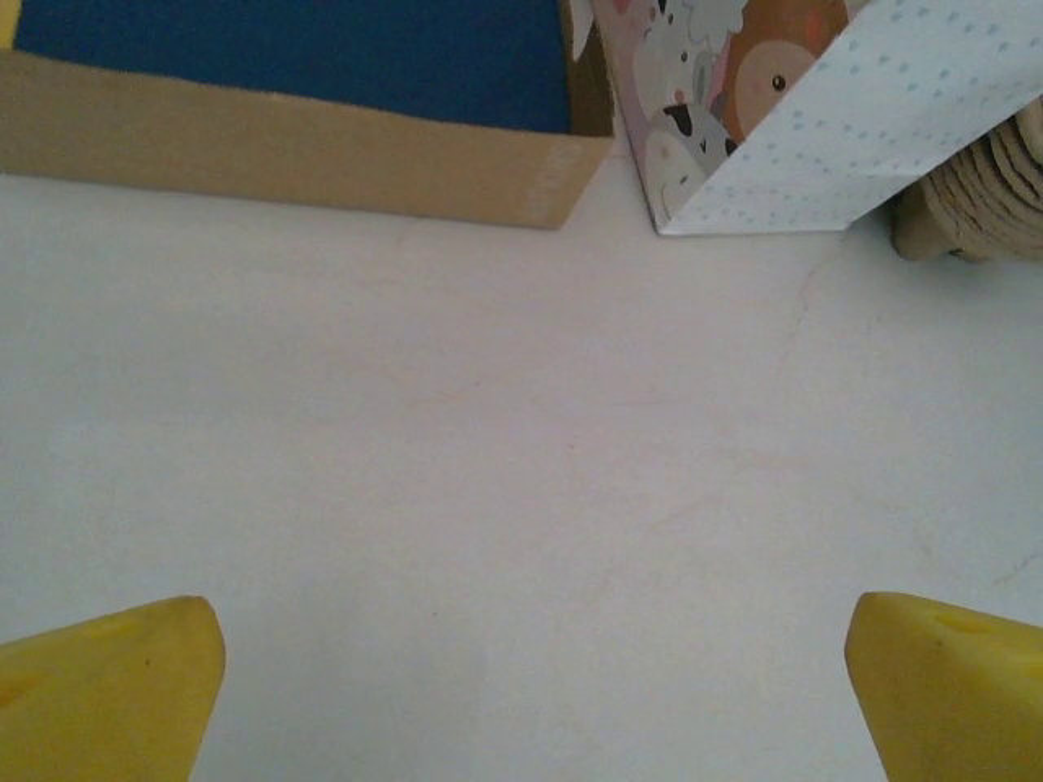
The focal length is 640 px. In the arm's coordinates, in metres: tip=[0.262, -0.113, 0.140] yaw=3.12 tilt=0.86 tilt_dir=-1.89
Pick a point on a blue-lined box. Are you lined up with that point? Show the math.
Blue-lined box: pixel (295, 147)
Going straight down, the gripper lands at: (405, 632)
Error right in the picture ≈ -0.050 m
Error up in the picture ≈ 0.147 m
Picture right, in the arm's axes = (cos(yaw), sin(yaw)) = (cos(3.12), sin(3.12)) = (-1.000, 0.022)
Picture up, in the arm's axes = (-sin(yaw), cos(yaw)) = (-0.022, -1.000)
Move = error right × picture right + error up × picture up = -0.050 × (-1.000, 0.022) + 0.147 × (-0.022, -1.000) = (0.047, -0.148) m
Target = tip + move = (0.262, -0.113) + (0.047, -0.148) = (0.309, -0.261) m
Distance to move = √(0.047² + (-0.148)²) = 0.155 m
Lined up (within 0.02 m)? 0.155 ≥ 0.02, so no
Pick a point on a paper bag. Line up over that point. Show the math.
Paper bag: pixel (815, 114)
Going straight down, the gripper lands at: (405, 632)
Error right in the picture ≈ 0.118 m
Error up in the picture ≈ 0.167 m
Picture right, in the arm's axes = (cos(yaw), sin(yaw)) = (cos(3.12), sin(3.12)) = (-1.000, 0.022)
Picture up, in the arm's axes = (-sin(yaw), cos(yaw)) = (-0.022, -1.000)
Move = error right × picture right + error up × picture up = 0.118 × (-1.000, 0.022) + 0.167 × (-0.022, -1.000) = (-0.122, -0.164) m
Target = tip + move = (0.262, -0.113) + (-0.122, -0.164) = (0.140, -0.277) m
Distance to move = √((-0.122)² + (-0.164)²) = 0.204 m
Lined up already (within 0.02 m)? 0.204 ≥ 0.02, so no
